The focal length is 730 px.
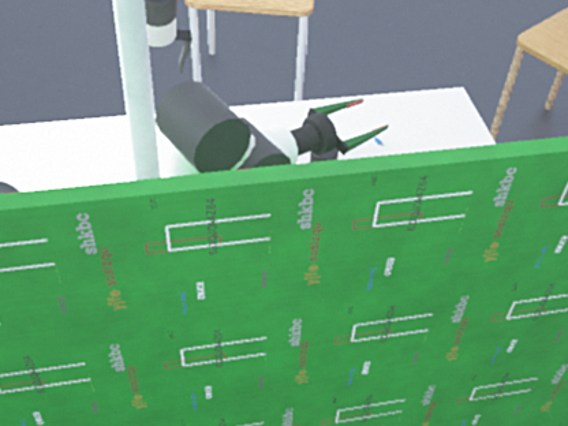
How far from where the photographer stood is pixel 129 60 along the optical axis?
110.3 cm

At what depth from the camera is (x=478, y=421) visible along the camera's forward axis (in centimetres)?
109.0

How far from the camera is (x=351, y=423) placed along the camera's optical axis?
1.013 meters

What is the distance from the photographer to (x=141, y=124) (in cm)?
116.7

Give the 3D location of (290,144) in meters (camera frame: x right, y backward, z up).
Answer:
(0.010, -1.107, 0.104)

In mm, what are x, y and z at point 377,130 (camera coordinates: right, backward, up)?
(156, -1218, 137)

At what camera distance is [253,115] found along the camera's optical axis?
161.2 centimetres

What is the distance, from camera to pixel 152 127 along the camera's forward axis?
3.874 ft

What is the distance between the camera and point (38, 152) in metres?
1.500

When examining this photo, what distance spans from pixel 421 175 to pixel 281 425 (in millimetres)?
460

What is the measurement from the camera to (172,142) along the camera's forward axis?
101.0 centimetres

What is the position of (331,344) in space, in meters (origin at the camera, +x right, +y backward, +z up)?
(0.056, -0.854, -0.156)

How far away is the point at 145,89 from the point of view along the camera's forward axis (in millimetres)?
1136

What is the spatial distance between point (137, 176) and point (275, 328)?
0.522 meters
